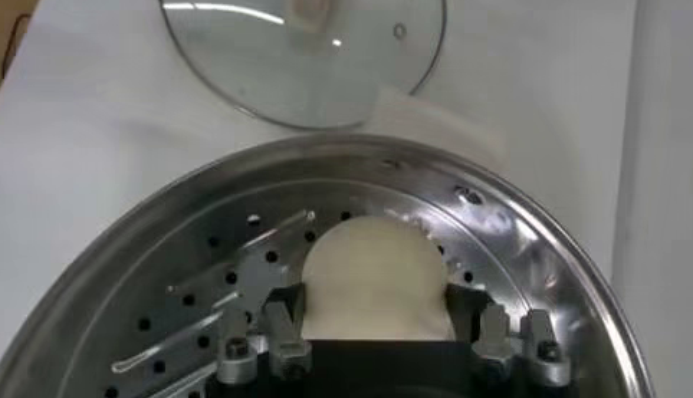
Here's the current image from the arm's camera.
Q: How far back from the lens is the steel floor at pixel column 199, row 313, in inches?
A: 10.1 in.
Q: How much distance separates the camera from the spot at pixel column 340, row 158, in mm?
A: 236 mm.
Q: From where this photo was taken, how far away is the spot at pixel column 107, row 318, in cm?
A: Close to 22.7 cm.
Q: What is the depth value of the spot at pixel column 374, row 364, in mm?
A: It's 151 mm away.
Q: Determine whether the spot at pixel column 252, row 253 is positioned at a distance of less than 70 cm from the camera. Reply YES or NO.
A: YES
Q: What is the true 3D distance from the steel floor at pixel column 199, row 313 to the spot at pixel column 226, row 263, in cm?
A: Close to 3.0 cm.
